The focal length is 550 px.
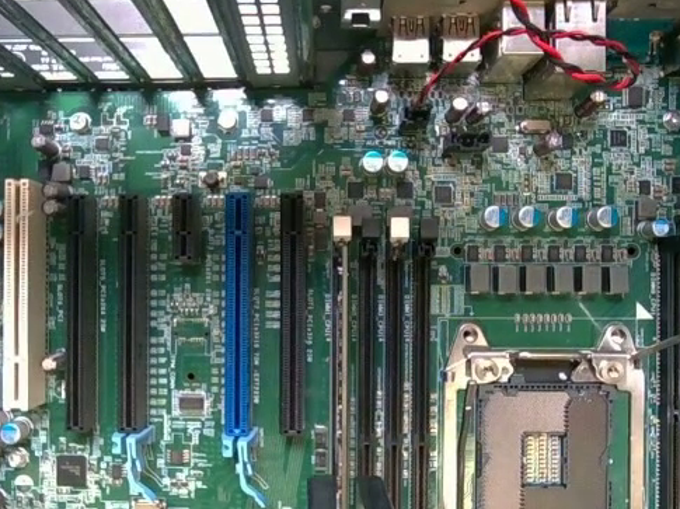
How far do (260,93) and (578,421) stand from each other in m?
0.176

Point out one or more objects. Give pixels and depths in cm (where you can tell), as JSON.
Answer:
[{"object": "ram", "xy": [338, 361]}, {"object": "open CPU socket", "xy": [544, 452], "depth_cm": 21.1}]

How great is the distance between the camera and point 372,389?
210 millimetres

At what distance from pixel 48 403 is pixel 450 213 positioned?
174mm

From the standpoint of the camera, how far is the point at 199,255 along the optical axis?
21.1 centimetres

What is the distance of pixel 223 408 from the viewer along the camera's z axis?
0.209m

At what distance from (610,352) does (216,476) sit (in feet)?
0.519

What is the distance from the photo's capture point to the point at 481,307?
8.46 inches

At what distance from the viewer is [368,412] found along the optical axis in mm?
210

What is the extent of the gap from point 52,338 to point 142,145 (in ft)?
0.276

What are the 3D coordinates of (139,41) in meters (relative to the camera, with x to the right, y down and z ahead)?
(-0.066, -0.070, 0.179)

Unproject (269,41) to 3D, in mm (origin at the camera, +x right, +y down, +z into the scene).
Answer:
(-23, -68, 178)

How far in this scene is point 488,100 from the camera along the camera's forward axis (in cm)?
22.0

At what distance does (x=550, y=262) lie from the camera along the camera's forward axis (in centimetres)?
21.7

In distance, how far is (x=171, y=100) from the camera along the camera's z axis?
0.708 ft
